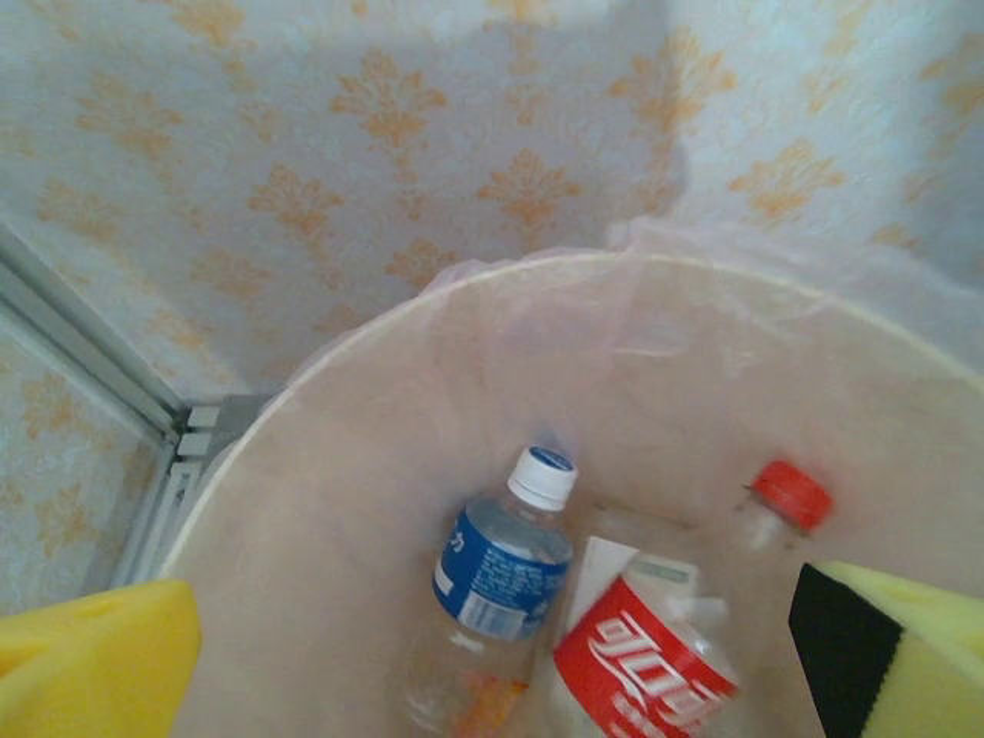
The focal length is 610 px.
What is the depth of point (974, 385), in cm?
17.4
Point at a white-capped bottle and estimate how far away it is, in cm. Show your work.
Pixel: (500, 569)
Edges: (433, 571), (546, 611)
Apparent size = √((546 − 433)² + (611 − 571)²) = 120 px
True size ≈ 6.0 cm
Distance = focal length × true size ÷ apparent size = 610 × 6.0 ÷ 120 = 30.5 cm
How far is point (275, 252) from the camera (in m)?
0.40
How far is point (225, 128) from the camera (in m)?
0.33
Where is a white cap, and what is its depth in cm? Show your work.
Pixel: (541, 480)
Edges: (517, 465), (570, 491)
Apparent size = √((570 − 517)² + (491 − 465)²) = 59 px
True size ≈ 2.9 cm
Distance = focal length × true size ÷ apparent size = 610 × 2.9 ÷ 59 = 30.0 cm
